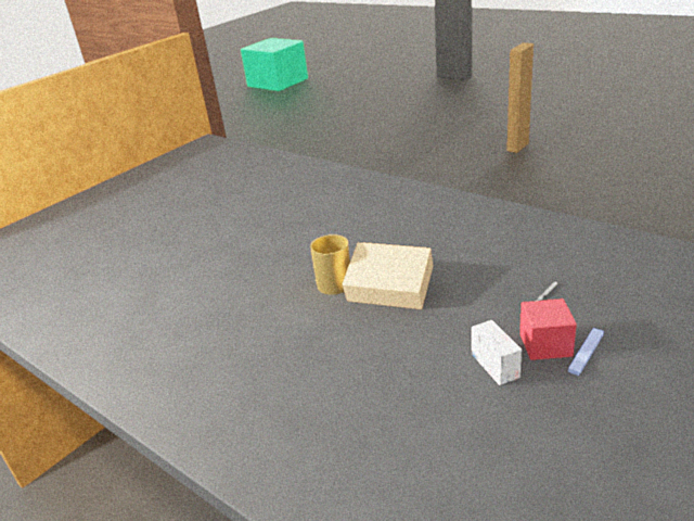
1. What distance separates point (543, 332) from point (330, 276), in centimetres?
~32.2 cm
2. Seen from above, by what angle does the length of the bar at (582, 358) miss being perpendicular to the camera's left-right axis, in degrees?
~40 deg
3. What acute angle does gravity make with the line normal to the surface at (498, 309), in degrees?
~0 deg
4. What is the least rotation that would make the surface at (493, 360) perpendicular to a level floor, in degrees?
~0 deg
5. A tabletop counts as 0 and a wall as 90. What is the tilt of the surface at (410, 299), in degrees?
~74 deg
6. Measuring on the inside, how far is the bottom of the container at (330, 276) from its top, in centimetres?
~6.8 cm
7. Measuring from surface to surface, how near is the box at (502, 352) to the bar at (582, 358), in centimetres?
~5.9 cm
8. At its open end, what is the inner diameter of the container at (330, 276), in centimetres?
~5.4 cm
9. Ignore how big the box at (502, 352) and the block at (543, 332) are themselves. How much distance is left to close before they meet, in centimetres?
~2.9 cm
